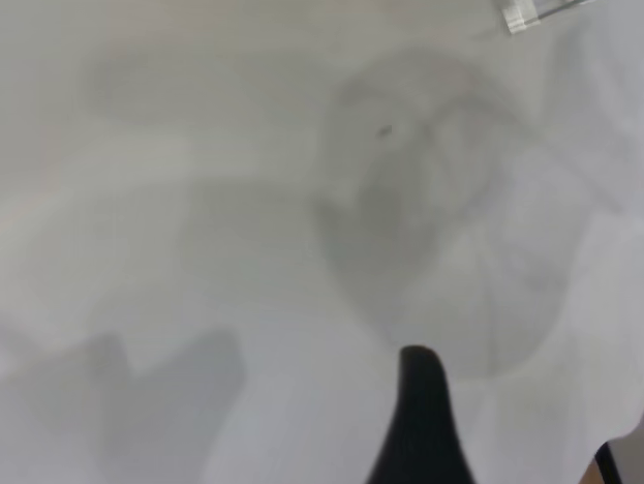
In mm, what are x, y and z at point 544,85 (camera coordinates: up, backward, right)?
(93, -377, 132)

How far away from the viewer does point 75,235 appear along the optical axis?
0.616ft

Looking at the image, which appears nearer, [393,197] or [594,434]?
[393,197]

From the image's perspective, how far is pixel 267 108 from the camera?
240 mm

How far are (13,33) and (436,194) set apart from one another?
0.622ft

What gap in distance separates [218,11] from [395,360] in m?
0.157

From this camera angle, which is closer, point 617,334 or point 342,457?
point 342,457

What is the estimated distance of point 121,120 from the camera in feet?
0.659

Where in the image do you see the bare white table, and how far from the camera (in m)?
[203,201], 0.217 m

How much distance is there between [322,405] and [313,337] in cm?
2.7

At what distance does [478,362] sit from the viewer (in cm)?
31.5

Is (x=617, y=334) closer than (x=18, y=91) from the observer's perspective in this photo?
No

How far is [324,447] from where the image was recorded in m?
0.244

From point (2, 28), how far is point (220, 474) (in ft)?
0.497

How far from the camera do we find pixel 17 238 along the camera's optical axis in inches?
6.97

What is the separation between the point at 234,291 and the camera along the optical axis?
222mm

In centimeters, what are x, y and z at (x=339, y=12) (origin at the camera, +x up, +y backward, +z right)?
(9.7, -27.0, 0.7)

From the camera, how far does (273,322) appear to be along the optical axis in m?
0.233
